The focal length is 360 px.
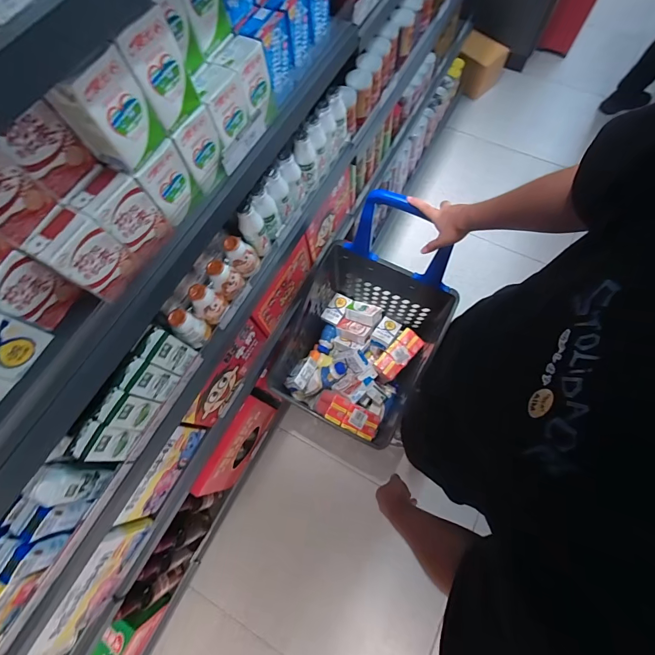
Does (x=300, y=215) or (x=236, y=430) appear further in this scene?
(x=236, y=430)

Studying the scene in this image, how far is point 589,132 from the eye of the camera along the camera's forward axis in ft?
5.706

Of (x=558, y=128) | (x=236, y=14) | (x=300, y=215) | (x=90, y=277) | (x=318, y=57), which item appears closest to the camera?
(x=90, y=277)

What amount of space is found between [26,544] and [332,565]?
42.41 inches

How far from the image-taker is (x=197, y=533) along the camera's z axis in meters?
1.125

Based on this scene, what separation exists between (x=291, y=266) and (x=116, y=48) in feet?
2.046

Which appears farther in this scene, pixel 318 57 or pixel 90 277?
pixel 318 57

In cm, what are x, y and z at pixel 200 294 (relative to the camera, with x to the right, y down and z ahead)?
(-23.4, -6.3, 65.8)

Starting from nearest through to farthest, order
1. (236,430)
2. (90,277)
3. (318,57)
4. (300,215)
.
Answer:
(90,277) → (318,57) → (300,215) → (236,430)

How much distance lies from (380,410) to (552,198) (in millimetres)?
815

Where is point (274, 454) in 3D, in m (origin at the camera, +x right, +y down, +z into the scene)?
(-0.196, 0.472, 1.366)

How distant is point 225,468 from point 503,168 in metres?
1.821

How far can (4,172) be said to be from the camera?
1.109 feet

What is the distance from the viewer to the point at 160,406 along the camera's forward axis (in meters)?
0.661

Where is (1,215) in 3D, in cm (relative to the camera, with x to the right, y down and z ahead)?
(-32.3, -11.2, 35.2)

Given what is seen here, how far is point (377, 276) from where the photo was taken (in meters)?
1.028

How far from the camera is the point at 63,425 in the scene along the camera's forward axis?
508 millimetres

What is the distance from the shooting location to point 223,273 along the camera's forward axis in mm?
681

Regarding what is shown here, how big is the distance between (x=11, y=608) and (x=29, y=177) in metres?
0.630

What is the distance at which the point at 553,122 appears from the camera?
70.88 inches

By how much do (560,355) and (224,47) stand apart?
21.58 inches

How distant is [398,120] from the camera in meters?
1.210

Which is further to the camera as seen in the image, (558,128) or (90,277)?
(558,128)
